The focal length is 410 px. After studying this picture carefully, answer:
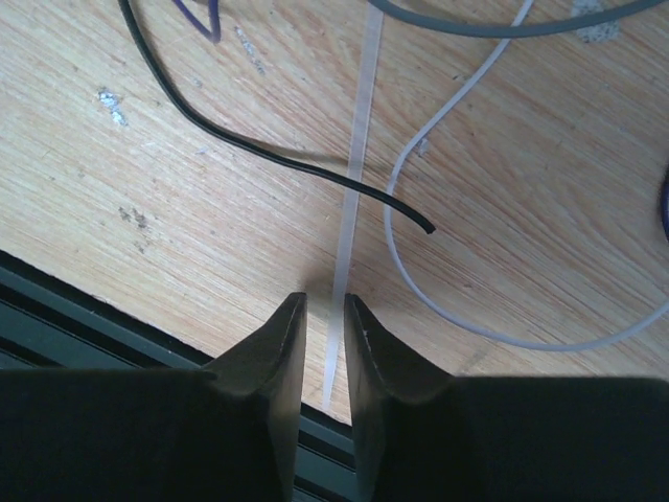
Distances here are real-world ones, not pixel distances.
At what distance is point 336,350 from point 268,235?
2.18 inches

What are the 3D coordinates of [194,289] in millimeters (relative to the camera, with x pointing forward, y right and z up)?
(160, -55, -14)

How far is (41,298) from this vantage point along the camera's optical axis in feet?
0.55

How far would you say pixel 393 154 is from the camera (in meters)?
0.13

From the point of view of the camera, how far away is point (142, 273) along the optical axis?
159mm

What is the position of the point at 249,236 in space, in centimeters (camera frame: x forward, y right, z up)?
(14.6, -3.1, 0.6)

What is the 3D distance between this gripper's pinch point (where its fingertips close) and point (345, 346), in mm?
22

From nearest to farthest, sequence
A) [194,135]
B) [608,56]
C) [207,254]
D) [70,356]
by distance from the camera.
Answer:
[608,56]
[194,135]
[207,254]
[70,356]

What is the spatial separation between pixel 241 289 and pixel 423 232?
7.1 centimetres

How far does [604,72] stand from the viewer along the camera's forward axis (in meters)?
0.11

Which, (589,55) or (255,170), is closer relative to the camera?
(589,55)

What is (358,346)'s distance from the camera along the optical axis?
0.10 meters

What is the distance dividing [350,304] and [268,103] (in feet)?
0.22

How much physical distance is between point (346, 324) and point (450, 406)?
109 millimetres

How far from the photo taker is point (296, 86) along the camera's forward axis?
0.12 metres

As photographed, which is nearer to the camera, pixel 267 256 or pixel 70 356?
pixel 267 256

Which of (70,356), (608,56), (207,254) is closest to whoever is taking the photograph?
(608,56)

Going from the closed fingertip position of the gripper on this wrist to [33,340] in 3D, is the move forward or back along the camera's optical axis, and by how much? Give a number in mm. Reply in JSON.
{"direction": "forward", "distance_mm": 31}

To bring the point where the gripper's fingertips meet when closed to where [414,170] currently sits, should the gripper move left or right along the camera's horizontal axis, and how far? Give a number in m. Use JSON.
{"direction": "right", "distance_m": 0.030}

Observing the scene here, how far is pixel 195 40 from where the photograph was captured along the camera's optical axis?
118 mm

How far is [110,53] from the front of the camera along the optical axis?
0.402ft

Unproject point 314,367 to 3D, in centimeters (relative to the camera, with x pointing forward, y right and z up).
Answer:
(17.1, -1.0, -4.8)

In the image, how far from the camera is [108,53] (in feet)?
0.40

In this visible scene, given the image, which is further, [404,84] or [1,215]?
[1,215]

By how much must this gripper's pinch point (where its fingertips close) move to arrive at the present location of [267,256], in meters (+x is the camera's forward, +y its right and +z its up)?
(0.000, -0.020, 0.017)

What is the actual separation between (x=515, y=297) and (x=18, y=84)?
18.0 centimetres

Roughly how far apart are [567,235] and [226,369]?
0.375 feet
